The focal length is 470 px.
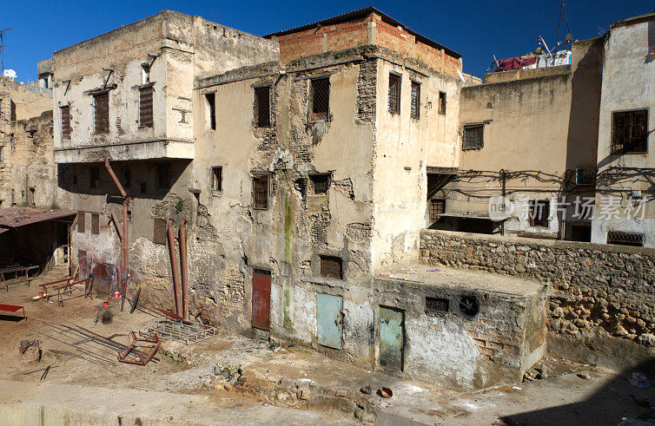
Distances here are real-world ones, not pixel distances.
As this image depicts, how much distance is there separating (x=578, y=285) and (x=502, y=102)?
22.1ft

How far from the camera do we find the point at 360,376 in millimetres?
11199

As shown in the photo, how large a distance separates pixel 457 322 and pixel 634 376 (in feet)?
12.6

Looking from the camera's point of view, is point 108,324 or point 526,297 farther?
point 108,324

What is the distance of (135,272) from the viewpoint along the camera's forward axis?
17.6 meters

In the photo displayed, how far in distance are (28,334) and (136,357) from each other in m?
4.32

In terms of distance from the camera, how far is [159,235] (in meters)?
16.6

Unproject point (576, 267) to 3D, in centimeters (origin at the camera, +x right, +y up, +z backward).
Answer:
(567, -124, -1064)

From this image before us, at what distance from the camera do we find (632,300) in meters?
10.0

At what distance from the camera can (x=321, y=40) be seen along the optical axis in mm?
19472

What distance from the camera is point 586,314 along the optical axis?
1061 cm

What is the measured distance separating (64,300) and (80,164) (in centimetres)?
563

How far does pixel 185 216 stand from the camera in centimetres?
1570

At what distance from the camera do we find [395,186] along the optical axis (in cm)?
1228

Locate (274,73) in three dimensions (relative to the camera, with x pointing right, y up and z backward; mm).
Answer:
(-1462, 3900, -13071)

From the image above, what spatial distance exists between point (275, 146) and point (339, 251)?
3.58 meters

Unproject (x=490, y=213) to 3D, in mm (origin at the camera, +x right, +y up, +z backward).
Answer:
(5320, 2, -15268)

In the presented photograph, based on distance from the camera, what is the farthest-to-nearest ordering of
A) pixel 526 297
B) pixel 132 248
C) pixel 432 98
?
pixel 132 248
pixel 432 98
pixel 526 297

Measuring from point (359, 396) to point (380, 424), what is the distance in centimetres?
260

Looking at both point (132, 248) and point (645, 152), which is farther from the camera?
point (132, 248)

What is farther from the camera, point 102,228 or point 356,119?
point 102,228

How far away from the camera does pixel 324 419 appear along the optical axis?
375 inches

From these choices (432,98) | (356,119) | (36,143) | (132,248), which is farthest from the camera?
(36,143)
